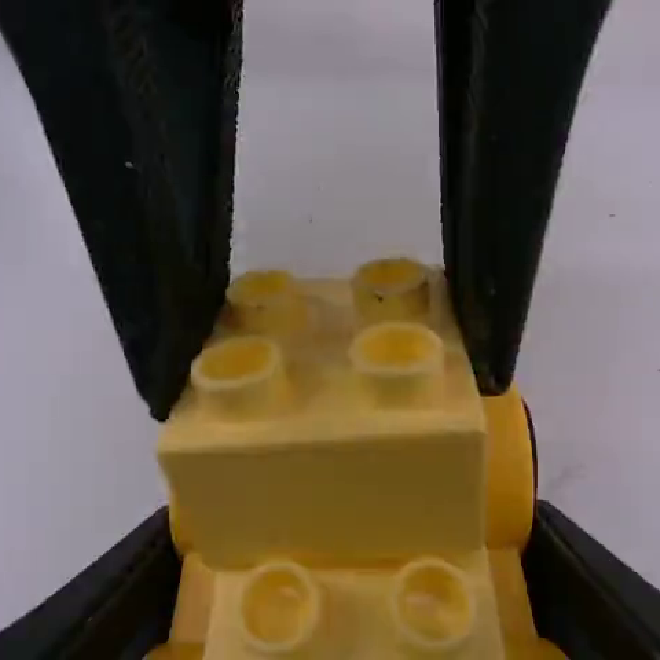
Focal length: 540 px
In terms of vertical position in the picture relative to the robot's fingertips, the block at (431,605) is further down.
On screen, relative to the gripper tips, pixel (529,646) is lower.
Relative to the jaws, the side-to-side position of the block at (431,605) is 8 mm to the right.
